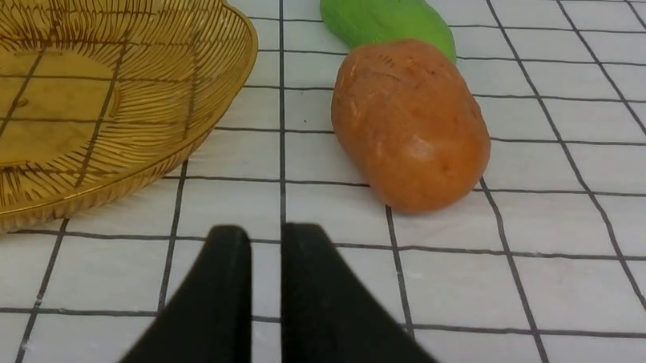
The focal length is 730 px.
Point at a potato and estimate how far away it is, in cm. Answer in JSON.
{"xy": [409, 126], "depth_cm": 30.4}
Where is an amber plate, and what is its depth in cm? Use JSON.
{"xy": [6, 79], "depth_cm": 41.3}
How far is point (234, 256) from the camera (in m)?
0.101
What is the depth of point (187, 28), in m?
0.439
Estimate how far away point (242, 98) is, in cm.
40.5
